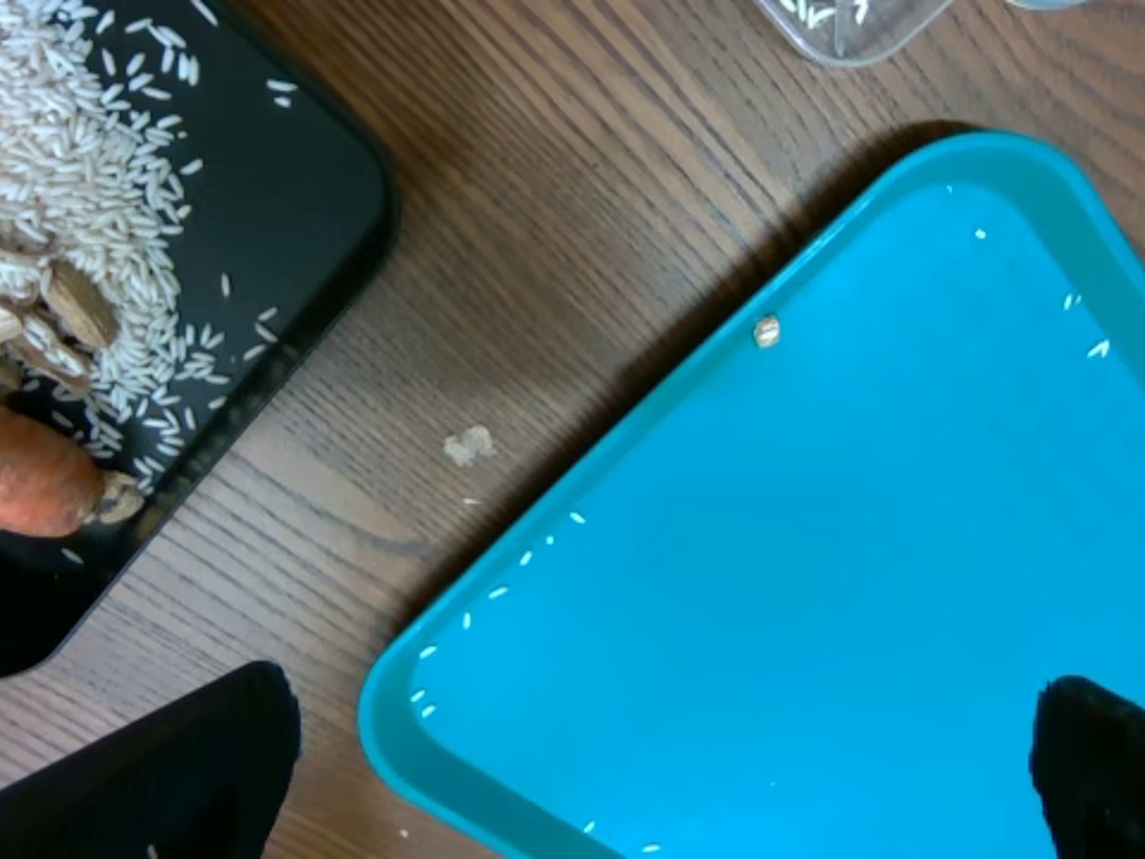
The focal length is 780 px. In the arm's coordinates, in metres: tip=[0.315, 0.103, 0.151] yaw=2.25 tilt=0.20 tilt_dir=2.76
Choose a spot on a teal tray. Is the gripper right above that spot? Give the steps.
Teal tray: pixel (938, 504)
Going straight down, the gripper lands at: (577, 362)
Offset right in the picture: about 0.128 m
Offset up in the picture: about -0.057 m
Picture right, in the arm's axes = (cos(yaw), sin(yaw)) = (cos(2.25), sin(2.25)) = (-0.628, 0.778)
Picture up, in the arm's axes = (-sin(yaw), cos(yaw)) = (-0.778, -0.628)
Move = offset right * picture right + offset up * picture up = 0.128 * (-0.628, 0.778) + (-0.057) * (-0.778, -0.628) = (-0.036, 0.135) m
Goal = tip + move = (0.315, 0.103) + (-0.036, 0.135) = (0.279, 0.238) m
Length of the move = sqrt((-0.036)^2 + 0.135^2) = 0.140 m
Lined up (within 0.02 m)? 0.140 >= 0.02, so no
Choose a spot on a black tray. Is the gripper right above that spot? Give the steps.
Black tray: pixel (292, 189)
Going straight down, the gripper lands at: (577, 362)
Offset right in the picture: about -0.075 m
Offset up in the picture: about 0.053 m
Picture right, in the arm's axes = (cos(yaw), sin(yaw)) = (cos(2.25), sin(2.25)) = (-0.628, 0.778)
Picture up, in the arm's axes = (-sin(yaw), cos(yaw)) = (-0.778, -0.628)
Move = offset right * picture right + offset up * picture up = -0.075 * (-0.628, 0.778) + 0.053 * (-0.778, -0.628) = (0.006, -0.092) m
Goal = tip + move = (0.315, 0.103) + (0.006, -0.092) = (0.321, 0.011) m
Length of the move = sqrt(0.006^2 + (-0.092)^2) = 0.092 m
Lined up (within 0.02 m)? 0.092 >= 0.02, so no
